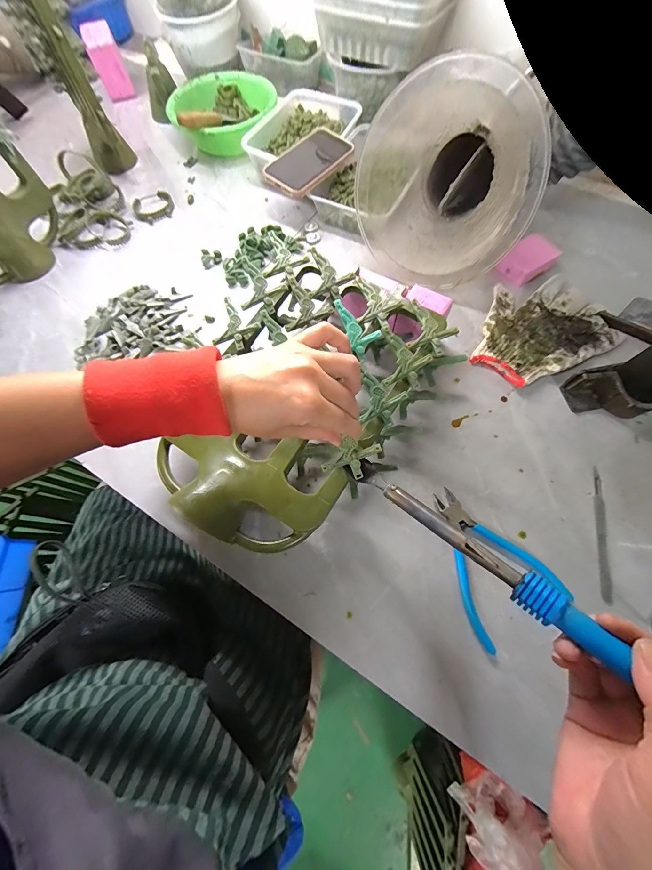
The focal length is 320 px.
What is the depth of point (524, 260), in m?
0.465
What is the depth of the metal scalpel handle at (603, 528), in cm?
34.1
